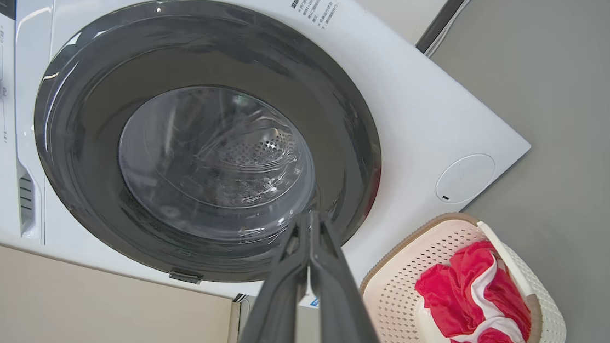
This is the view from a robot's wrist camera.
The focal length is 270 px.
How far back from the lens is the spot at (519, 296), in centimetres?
37.4 centimetres
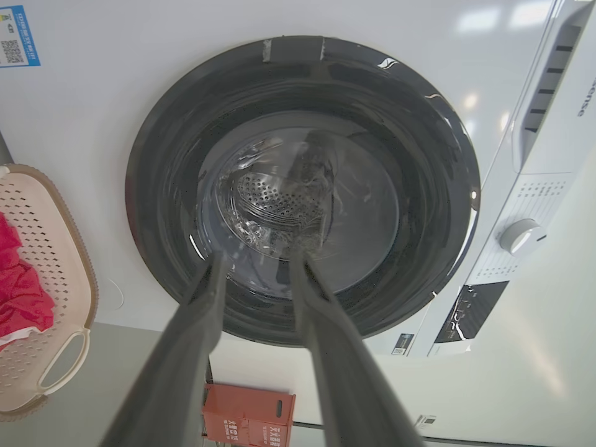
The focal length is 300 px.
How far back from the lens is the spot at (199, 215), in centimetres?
51.0 centimetres
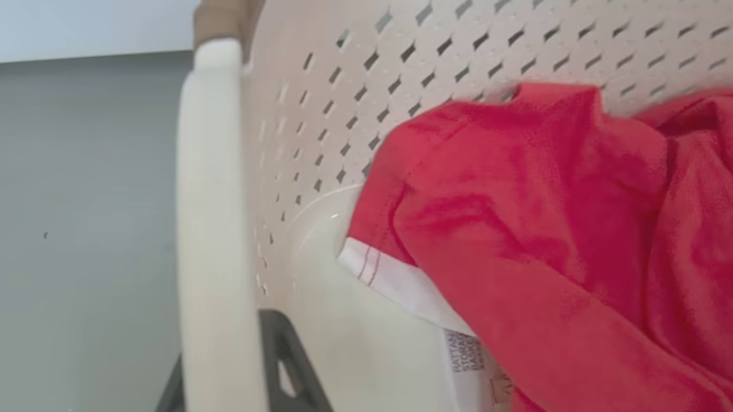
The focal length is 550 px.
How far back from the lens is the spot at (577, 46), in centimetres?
23.7 centimetres
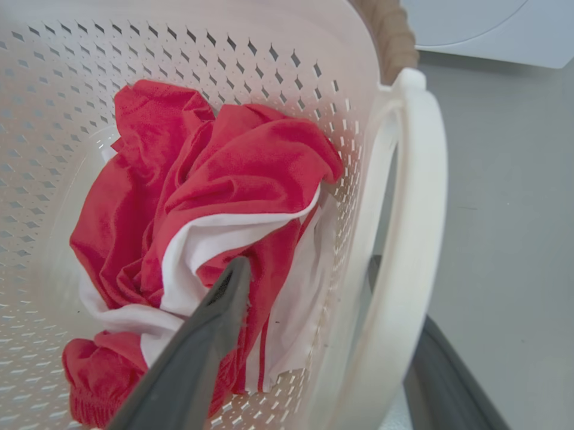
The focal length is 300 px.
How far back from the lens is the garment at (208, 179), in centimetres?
13.3 centimetres
